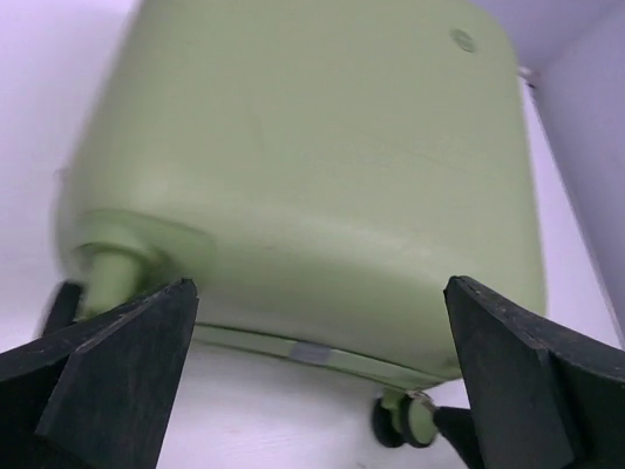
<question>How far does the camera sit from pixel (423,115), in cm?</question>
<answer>~34.9 centimetres.</answer>
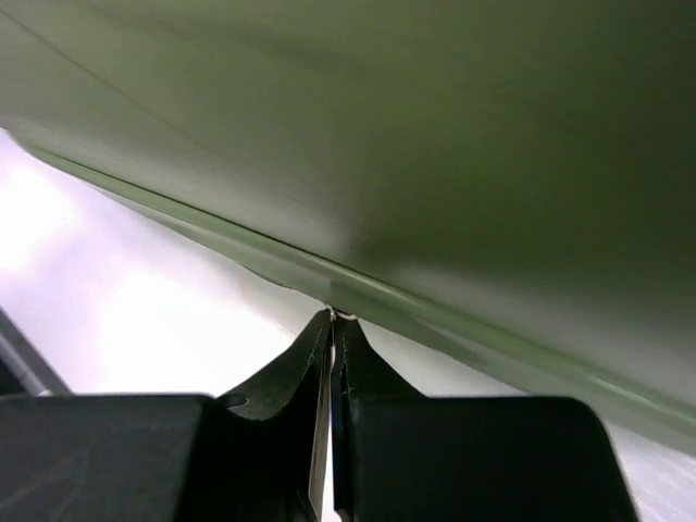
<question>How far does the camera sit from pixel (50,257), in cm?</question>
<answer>~31.7 centimetres.</answer>
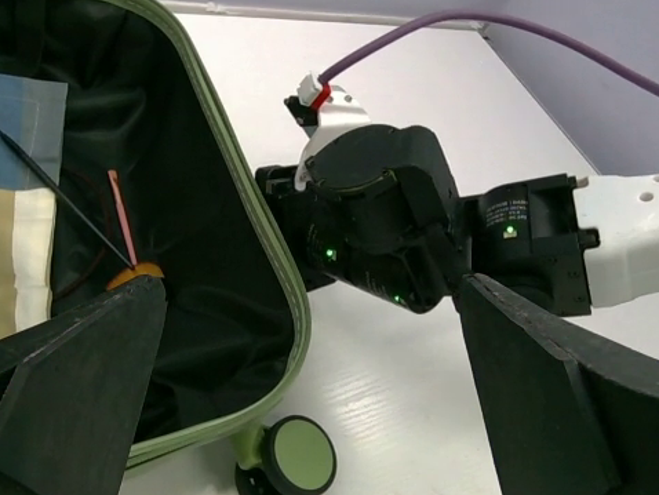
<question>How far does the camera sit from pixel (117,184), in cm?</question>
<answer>~47.4 centimetres.</answer>
